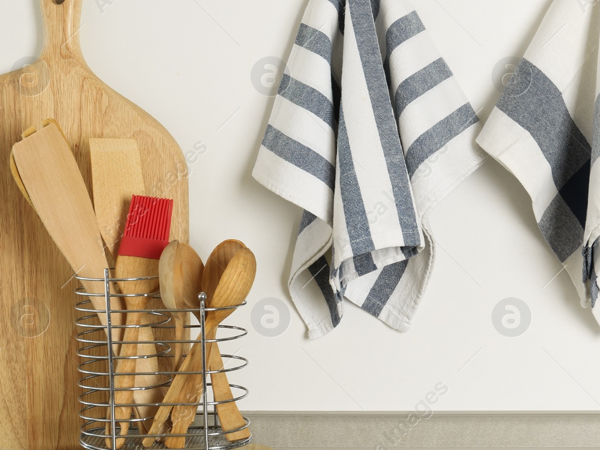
Prompt: Does the striped kitchen towel at column 365, row 146 fall at a range of less than 0.38m from the camera?
Response: No

Prompt: Distance between the wire utensil holder at column 163, row 350 and the red silicone basting brush at column 134, row 266 please
Response: 0.085m

Prompt: what is distance of the red silicone basting brush at column 134, row 266 to the camera
Response: 0.692m

Prompt: Distance between the surface at column 111, row 75 and the wooden spatula at column 113, row 221 please
Response: 0.145m

Prompt: Distance of the striped kitchen towel at column 365, row 146 relative to the surface at column 537, row 108?
Response: 0.143m

Prompt: Estimate the distance from the camera to the wire utensil holder at column 163, row 350.
Response: 0.736m

Prompt: What's the length of the vector from the surface at column 126, row 93 to the surface at column 114, row 149?
Response: 0.075m

Prompt: Give me the range from the camera to the wooden spatula at column 113, row 221.
Response: 0.707m

